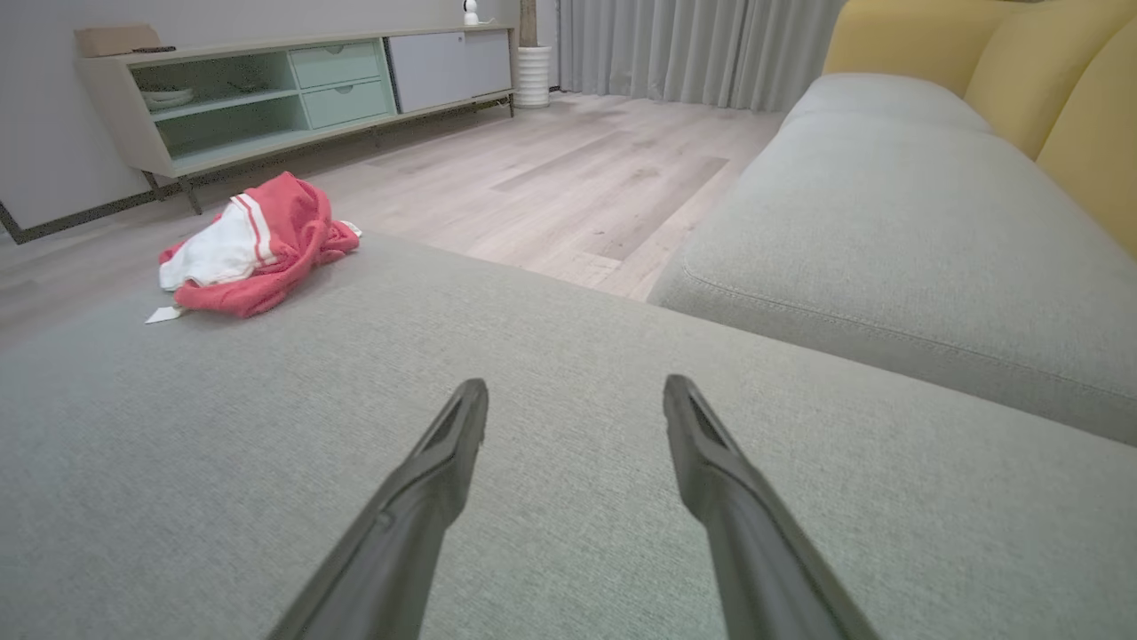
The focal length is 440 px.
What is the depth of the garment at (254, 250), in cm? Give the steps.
Actual size ≈ 15.2 cm
Endpoints: (179, 305), (327, 199)
Size in the image = √((327 - 179)² + (305 - 199)²) = 182 px
Distance from the camera = focal length · actual size / size in the image = 440 · 15.2 / 182 = 36.7 cm
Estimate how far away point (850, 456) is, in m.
0.232
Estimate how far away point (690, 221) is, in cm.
146.1
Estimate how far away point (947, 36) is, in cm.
177.5
